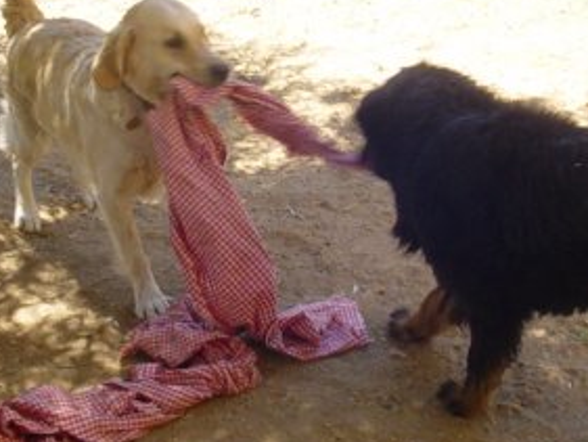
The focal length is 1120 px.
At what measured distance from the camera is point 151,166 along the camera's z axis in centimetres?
424

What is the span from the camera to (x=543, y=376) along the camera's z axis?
159 inches

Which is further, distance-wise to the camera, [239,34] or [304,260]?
[239,34]

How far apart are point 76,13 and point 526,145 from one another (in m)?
4.92

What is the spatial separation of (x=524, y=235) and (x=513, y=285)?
0.19 meters

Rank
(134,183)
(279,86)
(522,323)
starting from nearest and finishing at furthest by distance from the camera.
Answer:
(522,323), (134,183), (279,86)

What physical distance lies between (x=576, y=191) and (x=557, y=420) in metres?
0.95

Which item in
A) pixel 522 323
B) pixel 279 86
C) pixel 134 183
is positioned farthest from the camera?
pixel 279 86

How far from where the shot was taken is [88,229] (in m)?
5.09

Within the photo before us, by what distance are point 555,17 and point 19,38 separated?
3.51 metres

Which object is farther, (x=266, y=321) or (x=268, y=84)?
(x=268, y=84)

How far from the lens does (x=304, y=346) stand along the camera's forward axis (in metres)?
4.10

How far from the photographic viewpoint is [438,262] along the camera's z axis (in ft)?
12.0

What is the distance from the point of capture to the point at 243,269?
401 centimetres

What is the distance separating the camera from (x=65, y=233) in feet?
16.6

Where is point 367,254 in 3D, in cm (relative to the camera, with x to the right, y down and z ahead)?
(31, 14, 481)

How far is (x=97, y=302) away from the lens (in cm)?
448

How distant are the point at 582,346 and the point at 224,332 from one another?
4.36 ft

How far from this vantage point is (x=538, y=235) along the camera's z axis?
10.9ft

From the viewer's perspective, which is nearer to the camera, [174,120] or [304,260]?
[174,120]

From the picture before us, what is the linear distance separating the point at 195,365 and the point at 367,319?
29.8 inches

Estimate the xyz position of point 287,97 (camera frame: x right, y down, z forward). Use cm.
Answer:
(-4, -70, 635)

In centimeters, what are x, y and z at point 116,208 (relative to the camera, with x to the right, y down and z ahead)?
(-66, -5, 429)
